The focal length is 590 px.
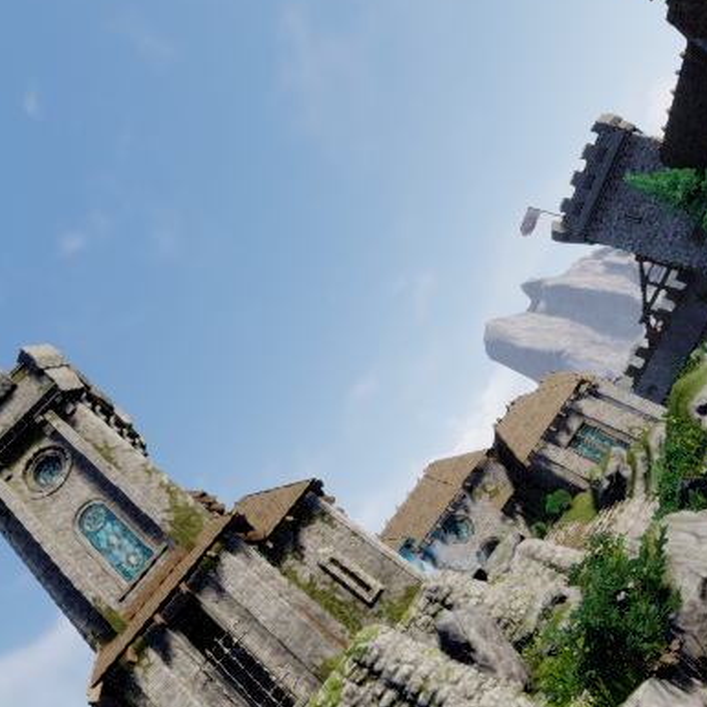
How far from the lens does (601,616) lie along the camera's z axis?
8169 millimetres

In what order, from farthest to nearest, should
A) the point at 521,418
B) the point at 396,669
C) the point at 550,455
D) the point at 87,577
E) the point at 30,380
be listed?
the point at 521,418 → the point at 550,455 → the point at 30,380 → the point at 87,577 → the point at 396,669

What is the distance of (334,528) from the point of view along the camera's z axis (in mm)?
22137

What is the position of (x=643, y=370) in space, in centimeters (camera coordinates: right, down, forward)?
(2831, 201, 6162)

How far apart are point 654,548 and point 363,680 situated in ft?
30.4

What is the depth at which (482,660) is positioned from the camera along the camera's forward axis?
15.3m

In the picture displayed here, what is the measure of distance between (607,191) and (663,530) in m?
57.1

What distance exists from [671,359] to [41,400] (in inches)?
2205

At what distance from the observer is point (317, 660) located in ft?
54.5

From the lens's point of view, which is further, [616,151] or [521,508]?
[616,151]

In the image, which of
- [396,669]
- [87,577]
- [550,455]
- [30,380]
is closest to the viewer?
[396,669]

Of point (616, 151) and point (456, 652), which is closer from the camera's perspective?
point (456, 652)

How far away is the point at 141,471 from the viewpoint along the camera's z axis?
2203cm

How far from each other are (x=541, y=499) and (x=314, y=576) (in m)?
21.3

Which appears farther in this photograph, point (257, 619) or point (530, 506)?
point (530, 506)

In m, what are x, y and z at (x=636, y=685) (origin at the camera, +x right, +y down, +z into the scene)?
(3.62, 4.35, 7.83)

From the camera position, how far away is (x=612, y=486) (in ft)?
101

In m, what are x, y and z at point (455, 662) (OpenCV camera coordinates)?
(2.60, 8.18, 15.39)

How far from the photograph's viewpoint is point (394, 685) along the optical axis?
601 inches

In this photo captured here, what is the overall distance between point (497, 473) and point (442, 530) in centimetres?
545

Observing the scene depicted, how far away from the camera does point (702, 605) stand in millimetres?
8849

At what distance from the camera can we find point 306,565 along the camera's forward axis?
21530mm

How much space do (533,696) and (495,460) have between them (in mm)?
28219
